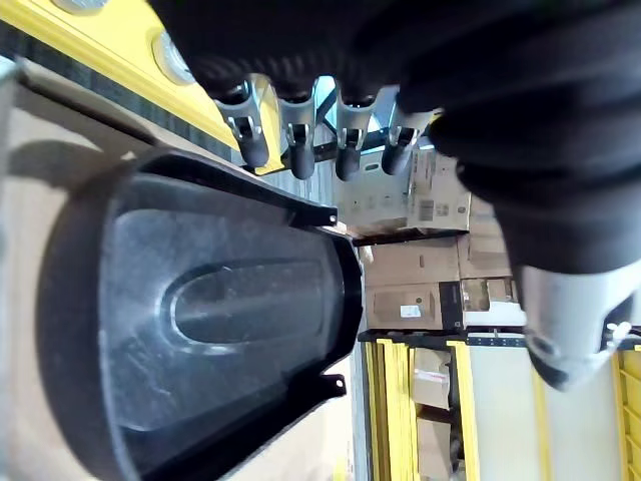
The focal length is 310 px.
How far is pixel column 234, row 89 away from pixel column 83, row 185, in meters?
roughly 0.095 meters

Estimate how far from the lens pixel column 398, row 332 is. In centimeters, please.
155.6 centimeters, roughly.

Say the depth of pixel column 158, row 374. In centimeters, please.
Depth: 17.9 centimeters.

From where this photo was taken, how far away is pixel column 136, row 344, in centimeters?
It's 16.9 centimeters away.

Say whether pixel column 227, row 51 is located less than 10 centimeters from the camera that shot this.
Yep.

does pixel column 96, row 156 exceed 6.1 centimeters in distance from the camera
Yep.

